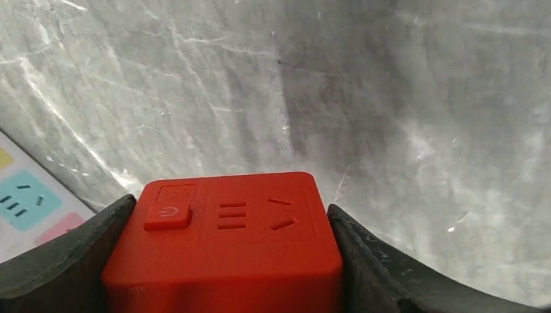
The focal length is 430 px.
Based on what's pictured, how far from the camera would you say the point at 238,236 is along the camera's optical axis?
0.375ft

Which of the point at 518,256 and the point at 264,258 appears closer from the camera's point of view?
the point at 264,258

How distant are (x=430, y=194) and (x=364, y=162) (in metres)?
0.03

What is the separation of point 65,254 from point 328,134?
0.415ft

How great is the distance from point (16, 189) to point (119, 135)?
80 mm

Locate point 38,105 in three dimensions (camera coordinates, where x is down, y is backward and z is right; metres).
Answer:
(-0.031, -0.255, -0.145)

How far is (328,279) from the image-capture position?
0.10 metres

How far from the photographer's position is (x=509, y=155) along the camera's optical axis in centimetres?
16.9

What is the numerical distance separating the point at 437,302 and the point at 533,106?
4.66 inches

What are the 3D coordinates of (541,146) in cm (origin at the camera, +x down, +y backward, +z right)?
(-0.4, -16.3, 9.8)

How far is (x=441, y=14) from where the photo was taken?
0.15 meters

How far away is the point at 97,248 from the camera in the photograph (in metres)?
0.10

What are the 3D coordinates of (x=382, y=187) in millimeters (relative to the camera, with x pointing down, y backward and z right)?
(14, -195, 48)

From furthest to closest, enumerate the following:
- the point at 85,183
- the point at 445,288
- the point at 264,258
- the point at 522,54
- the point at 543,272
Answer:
the point at 85,183 > the point at 543,272 > the point at 522,54 > the point at 264,258 > the point at 445,288

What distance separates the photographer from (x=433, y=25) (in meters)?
0.16

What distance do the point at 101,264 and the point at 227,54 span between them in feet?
0.39

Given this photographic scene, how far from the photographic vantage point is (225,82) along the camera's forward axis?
199 mm

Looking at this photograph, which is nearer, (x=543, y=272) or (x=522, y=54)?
(x=522, y=54)

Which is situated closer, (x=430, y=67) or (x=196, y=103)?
(x=430, y=67)

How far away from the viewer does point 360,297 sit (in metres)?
0.09

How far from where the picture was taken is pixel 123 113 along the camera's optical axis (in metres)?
0.23

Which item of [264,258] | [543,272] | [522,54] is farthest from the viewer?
[543,272]

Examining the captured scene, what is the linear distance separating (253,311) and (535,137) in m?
0.13
